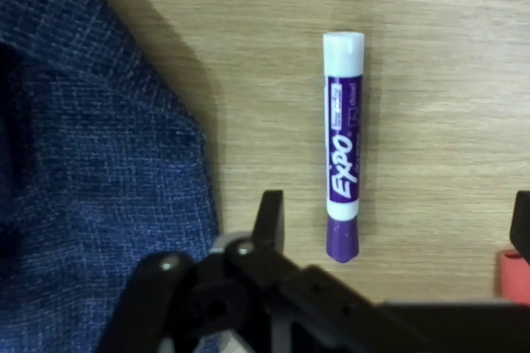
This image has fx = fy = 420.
Toward the white-and-purple cylindrical plastic marker near 343,43, how far does the coral-red cloth near 525,290 need to go in each camera direction: left/right, up/down, forward/back? A rough figure will do.
Left 110 mm, up 127 mm and back 65 mm

Which way does the dark-blue woven cloth near 78,189 need to move, left or right, to be horizontally centred in the photo?
Right

To reach the dark-blue woven cloth near 78,189, which vertical direction in the picture must the white-and-purple cylindrical plastic marker near 343,43 travel?
Down

Is the white-and-purple cylindrical plastic marker near 343,43 narrow enough to fit between fingers that open to 40 mm? Answer yes or no.
Yes

